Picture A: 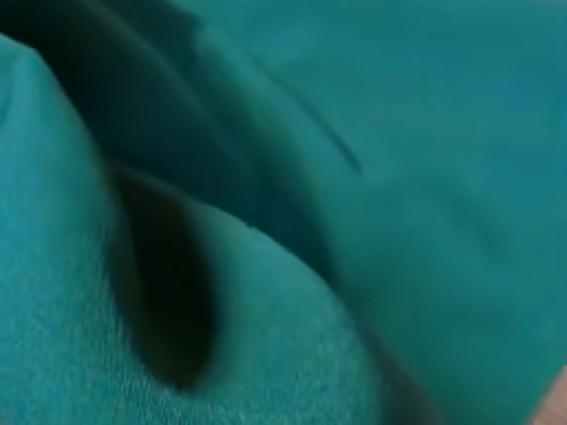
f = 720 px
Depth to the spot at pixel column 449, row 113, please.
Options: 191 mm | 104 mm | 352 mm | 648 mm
352 mm
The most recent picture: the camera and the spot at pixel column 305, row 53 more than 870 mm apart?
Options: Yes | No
No
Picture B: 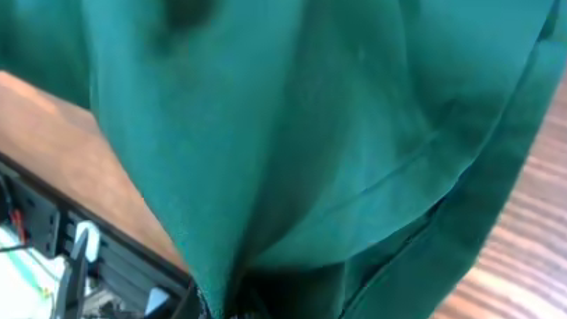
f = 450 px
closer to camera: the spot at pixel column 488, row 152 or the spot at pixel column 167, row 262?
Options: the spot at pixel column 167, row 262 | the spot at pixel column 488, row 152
the spot at pixel column 488, row 152
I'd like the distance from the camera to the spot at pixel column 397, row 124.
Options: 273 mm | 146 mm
273 mm
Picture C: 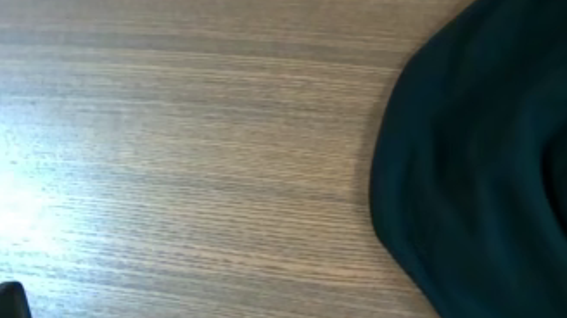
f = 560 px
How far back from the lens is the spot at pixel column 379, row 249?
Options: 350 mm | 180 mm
350 mm
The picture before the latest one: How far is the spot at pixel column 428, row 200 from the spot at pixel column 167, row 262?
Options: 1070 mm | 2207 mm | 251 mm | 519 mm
251 mm
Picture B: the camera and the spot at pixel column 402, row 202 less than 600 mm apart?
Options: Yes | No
Yes
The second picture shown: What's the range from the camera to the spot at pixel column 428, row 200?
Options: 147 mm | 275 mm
275 mm
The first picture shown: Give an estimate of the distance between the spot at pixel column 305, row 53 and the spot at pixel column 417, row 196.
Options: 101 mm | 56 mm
101 mm
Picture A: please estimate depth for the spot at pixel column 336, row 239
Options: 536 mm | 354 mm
354 mm
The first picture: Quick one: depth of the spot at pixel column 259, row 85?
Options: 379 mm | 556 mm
379 mm
